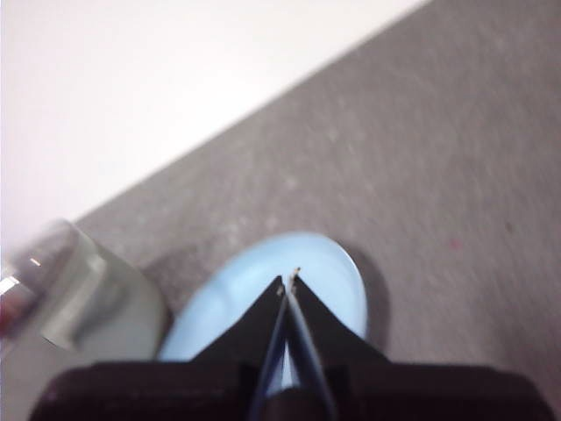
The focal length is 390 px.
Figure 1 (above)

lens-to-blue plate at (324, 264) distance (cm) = 34.1
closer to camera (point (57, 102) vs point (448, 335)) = point (448, 335)
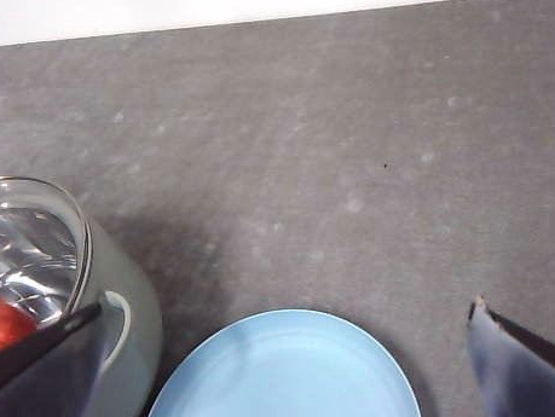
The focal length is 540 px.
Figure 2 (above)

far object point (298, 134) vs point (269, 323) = point (298, 134)
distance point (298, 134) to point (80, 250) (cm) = 29.8
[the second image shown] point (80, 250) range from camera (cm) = 38.1
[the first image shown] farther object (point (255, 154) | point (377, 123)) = point (255, 154)
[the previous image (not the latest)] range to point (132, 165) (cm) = 92.2
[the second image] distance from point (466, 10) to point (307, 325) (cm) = 46.2
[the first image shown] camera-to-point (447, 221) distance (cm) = 30.9
